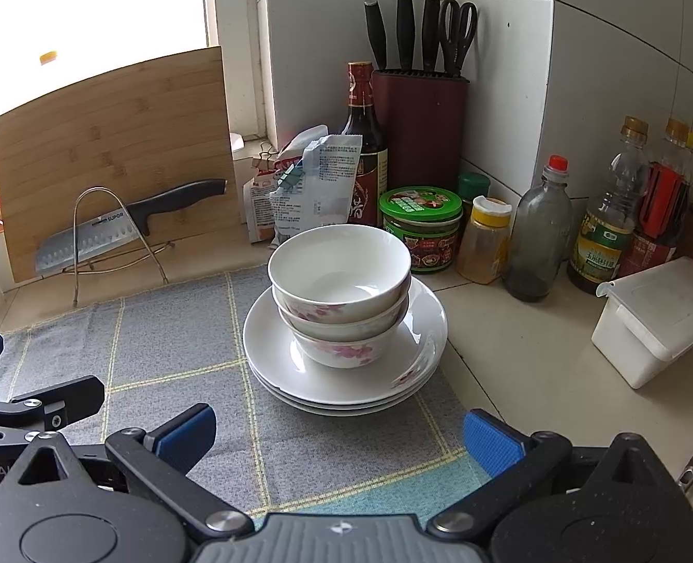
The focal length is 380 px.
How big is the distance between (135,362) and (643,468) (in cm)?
42.2

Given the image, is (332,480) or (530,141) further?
(530,141)

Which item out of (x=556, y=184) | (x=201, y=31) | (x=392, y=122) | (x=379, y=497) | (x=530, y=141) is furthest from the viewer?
(x=201, y=31)

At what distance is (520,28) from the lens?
340mm

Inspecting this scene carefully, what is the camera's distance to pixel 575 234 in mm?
450

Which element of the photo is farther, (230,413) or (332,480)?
(230,413)

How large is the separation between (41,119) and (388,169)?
49.4cm

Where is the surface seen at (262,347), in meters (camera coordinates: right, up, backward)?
(-0.076, -0.059, -0.339)

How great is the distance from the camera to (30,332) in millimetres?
392

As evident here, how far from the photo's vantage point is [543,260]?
39.8cm

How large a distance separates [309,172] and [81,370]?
362 millimetres

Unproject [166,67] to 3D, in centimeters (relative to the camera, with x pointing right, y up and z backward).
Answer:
(-23.0, 28.7, -40.9)

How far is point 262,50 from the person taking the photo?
0.512 metres

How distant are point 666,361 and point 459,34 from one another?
1.467 feet

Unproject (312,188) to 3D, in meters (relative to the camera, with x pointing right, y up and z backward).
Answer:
(-0.043, 0.120, -0.484)

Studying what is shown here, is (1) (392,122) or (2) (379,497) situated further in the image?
(1) (392,122)

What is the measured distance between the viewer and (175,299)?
0.444 meters

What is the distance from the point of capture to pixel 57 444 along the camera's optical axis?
2.59 inches

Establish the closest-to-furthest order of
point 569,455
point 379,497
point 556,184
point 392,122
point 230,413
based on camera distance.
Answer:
1. point 569,455
2. point 379,497
3. point 230,413
4. point 556,184
5. point 392,122

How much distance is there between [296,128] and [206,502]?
0.550 metres

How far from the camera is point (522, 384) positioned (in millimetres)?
334

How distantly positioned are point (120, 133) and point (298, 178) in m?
0.247

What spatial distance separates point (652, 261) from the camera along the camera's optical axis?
0.396 m
